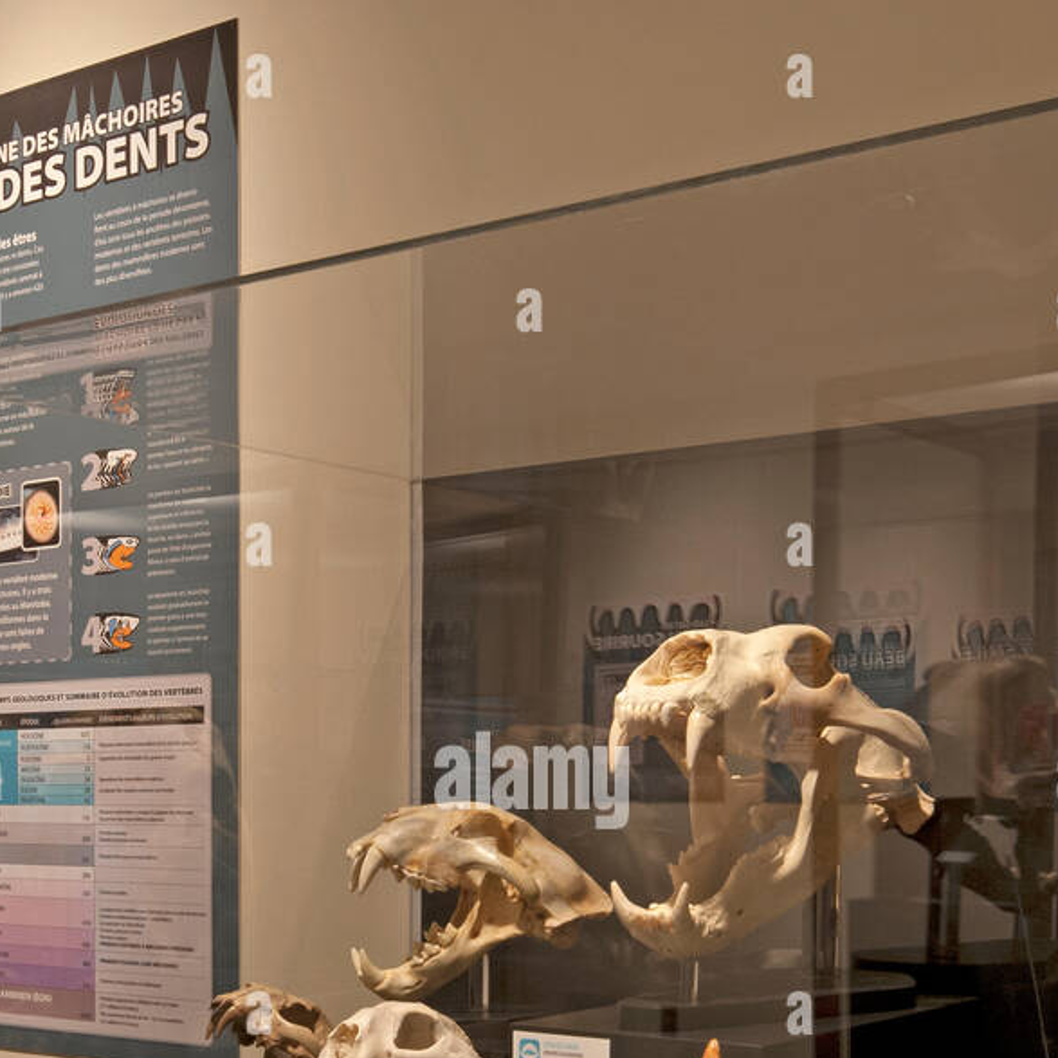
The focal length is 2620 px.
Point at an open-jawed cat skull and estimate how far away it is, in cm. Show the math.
Position in the image: (729, 777)
Edge pixels: (698, 956), (813, 626)
Span in the image = sqrt((813 - 698)^2 + (956 - 626)^2) = 349 px
Actual span: about 31.8 cm
Depth = focal length * actual span / span in the image = 2620 * 31.8 / 349 = 238.7 cm
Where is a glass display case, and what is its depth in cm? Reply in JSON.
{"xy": [811, 840], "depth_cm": 235.7}
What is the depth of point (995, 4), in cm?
290.4
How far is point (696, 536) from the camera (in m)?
2.46
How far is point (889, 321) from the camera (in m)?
2.28
